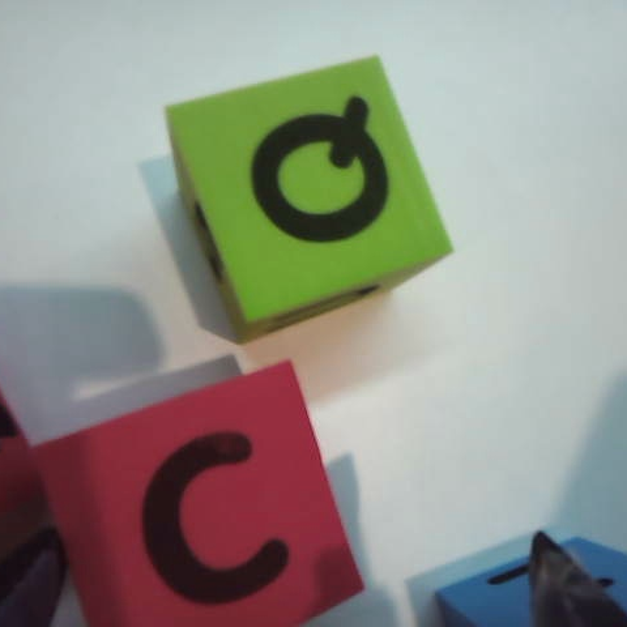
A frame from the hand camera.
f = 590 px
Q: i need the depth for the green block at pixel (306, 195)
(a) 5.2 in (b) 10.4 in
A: (a)
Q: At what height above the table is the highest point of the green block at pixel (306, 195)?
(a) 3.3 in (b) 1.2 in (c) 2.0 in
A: (c)
